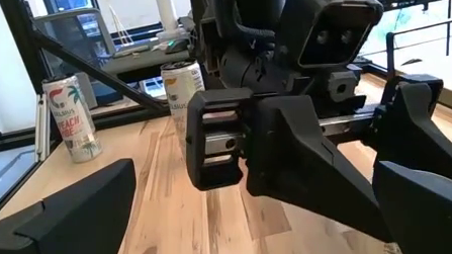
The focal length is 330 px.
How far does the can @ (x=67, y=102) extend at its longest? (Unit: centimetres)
Tip to tip, the can @ (x=67, y=102) measures about 15.8 centimeters.
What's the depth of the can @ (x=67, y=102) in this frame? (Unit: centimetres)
The can @ (x=67, y=102) has a depth from the camera of 56.4 centimeters.
